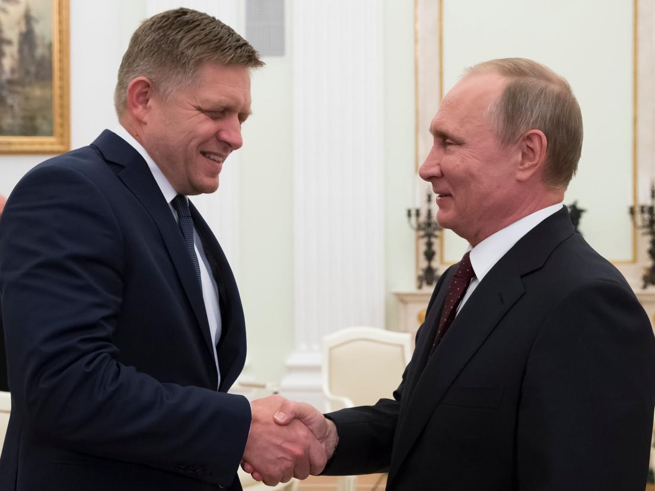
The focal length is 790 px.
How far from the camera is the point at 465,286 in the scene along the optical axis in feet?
6.33

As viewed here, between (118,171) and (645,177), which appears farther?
(645,177)

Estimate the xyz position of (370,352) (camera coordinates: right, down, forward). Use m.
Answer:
(0.30, 0.74, 5.51)

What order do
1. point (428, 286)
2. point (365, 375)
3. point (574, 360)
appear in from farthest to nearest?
point (428, 286) → point (365, 375) → point (574, 360)

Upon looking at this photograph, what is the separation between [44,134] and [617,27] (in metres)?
5.24

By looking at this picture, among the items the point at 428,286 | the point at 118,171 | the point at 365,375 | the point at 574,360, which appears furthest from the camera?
the point at 428,286

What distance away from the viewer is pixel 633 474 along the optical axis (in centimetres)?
153

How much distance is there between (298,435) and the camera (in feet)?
7.04

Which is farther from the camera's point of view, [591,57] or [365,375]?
[591,57]

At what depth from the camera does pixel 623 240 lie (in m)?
7.01

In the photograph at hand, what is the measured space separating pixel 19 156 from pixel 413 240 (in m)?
3.68

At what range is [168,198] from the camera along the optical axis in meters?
2.00

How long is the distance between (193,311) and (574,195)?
590 centimetres

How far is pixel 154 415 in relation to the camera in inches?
64.8

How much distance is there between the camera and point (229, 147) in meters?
2.12

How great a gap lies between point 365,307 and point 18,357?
561cm

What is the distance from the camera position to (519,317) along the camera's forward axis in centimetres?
169

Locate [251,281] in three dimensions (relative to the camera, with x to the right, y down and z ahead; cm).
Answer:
(-69, 34, 728)

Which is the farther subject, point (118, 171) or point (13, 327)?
point (118, 171)

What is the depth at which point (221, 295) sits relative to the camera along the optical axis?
2.05m

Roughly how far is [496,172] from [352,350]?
377cm

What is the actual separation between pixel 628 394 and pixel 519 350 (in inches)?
9.0

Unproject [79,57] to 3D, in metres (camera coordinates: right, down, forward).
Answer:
(-2.27, -1.72, 7.25)
